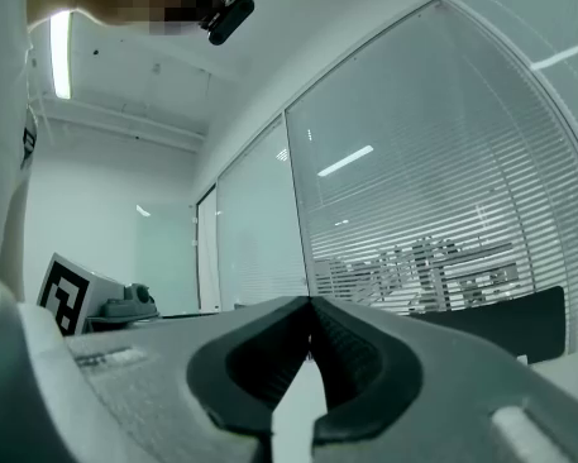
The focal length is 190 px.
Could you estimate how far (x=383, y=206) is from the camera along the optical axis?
69.8 centimetres

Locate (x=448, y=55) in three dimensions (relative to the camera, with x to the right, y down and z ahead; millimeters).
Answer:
(649, -709, 414)

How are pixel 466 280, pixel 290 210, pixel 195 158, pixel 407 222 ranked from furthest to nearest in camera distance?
pixel 195 158
pixel 290 210
pixel 407 222
pixel 466 280

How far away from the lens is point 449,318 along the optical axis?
1.594 ft

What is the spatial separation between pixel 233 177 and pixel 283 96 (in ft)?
2.790

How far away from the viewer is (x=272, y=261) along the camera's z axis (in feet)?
3.968

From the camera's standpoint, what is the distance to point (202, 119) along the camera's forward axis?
7.532 feet

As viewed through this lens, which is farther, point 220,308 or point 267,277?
point 220,308

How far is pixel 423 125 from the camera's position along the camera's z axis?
1.819ft

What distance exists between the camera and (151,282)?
6.795ft

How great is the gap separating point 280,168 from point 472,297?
117.3cm

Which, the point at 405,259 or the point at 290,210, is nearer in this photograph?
the point at 405,259

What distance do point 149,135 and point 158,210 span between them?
1038 millimetres

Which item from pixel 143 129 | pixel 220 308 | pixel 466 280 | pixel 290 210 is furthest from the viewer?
pixel 143 129

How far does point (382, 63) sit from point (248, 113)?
126.6cm

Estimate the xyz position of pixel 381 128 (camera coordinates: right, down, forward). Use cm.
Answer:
(39.7, -44.0, 68.7)

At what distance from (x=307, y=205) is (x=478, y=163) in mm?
783

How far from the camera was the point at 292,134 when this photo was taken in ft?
3.654

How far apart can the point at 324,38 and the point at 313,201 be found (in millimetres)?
1184

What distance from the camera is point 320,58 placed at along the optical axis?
932 mm

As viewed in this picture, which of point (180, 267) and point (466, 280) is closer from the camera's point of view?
point (466, 280)

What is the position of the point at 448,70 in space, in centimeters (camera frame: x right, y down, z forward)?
(62.9, -62.5, 43.4)

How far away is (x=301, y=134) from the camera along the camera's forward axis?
105.6cm
